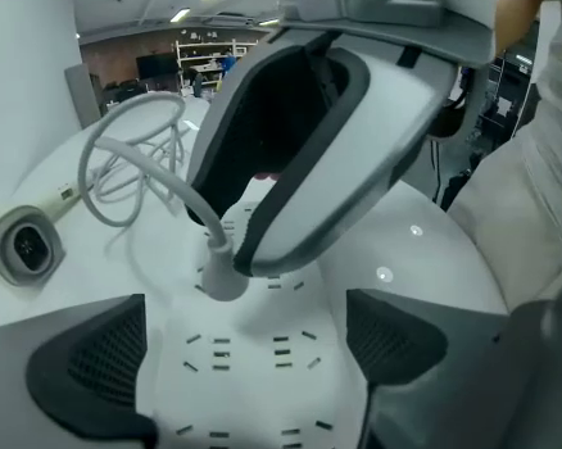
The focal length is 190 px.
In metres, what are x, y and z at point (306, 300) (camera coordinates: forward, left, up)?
(0.110, -0.015, -0.044)

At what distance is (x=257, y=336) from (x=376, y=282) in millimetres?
112

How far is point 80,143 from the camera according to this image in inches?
12.41

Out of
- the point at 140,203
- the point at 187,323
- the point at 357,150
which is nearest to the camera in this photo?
the point at 357,150

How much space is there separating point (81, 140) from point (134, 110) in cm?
30.1

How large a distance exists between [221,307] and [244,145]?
3.59 inches

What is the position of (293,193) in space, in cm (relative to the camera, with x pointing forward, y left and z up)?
(6.9, -0.4, 1.1)

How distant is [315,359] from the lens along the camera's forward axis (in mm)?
88

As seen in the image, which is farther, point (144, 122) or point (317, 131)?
point (144, 122)

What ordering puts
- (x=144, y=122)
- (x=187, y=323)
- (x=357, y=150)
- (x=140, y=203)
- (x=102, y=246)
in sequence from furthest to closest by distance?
1. (x=144, y=122)
2. (x=140, y=203)
3. (x=102, y=246)
4. (x=187, y=323)
5. (x=357, y=150)

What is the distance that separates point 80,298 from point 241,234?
0.15 metres

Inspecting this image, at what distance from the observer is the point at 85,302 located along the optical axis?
0.346 feet

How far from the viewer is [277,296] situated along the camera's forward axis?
0.11m

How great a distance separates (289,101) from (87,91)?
1346mm

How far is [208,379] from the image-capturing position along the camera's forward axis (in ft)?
0.24

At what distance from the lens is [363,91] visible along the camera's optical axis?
0.07 metres

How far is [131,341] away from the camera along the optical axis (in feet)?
0.15

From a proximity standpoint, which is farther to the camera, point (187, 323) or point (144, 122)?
point (144, 122)

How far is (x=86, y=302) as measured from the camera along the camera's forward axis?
0.348 ft

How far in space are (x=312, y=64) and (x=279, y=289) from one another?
0.434 feet

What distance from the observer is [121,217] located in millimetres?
175

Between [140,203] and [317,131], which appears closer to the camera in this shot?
[317,131]

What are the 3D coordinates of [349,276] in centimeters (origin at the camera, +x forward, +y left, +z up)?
(16.0, -5.7, -4.4)
